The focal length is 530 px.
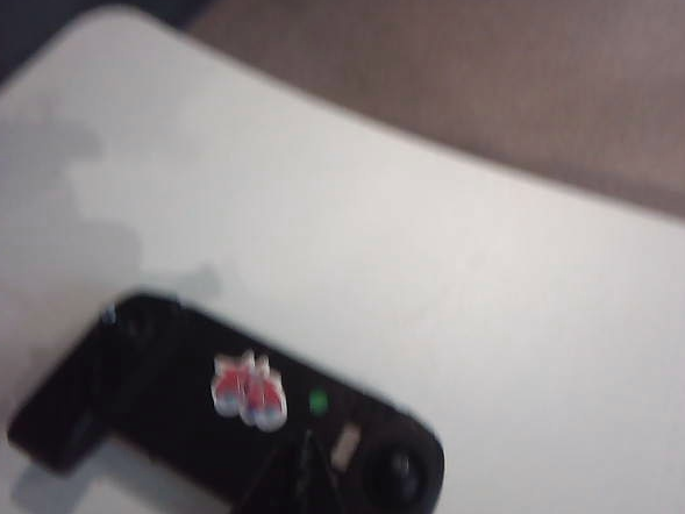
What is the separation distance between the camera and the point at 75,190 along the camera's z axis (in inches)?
16.27

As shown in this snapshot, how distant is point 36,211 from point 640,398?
42.9 cm

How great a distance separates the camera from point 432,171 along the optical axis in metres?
0.388

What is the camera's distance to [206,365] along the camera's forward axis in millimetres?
301

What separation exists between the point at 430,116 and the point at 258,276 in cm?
121.5

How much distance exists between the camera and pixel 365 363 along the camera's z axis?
32.1 centimetres

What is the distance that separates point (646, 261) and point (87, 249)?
1.244 feet

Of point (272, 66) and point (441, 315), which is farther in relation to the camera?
point (272, 66)

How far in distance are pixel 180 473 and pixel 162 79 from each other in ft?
1.105

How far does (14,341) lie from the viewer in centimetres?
35.3

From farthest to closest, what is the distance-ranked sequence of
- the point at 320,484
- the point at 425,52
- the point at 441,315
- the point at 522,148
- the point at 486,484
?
the point at 425,52 → the point at 522,148 → the point at 441,315 → the point at 486,484 → the point at 320,484

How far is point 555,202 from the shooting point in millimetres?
364

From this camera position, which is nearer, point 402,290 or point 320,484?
point 320,484

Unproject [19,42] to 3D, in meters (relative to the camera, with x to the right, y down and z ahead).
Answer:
(-0.836, -0.555, 1.379)

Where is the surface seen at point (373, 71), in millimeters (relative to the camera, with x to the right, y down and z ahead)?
(94, -555, 1578)

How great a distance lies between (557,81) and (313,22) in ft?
2.583

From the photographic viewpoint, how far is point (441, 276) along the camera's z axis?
13.58 inches

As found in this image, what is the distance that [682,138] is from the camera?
4.399 ft

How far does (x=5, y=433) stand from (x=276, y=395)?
173 mm

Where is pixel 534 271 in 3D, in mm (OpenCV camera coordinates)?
(124, 9, 340)

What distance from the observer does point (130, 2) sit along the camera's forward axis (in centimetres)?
161.3

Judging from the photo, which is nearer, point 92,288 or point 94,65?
point 92,288

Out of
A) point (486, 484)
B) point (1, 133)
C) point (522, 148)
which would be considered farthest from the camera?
point (522, 148)
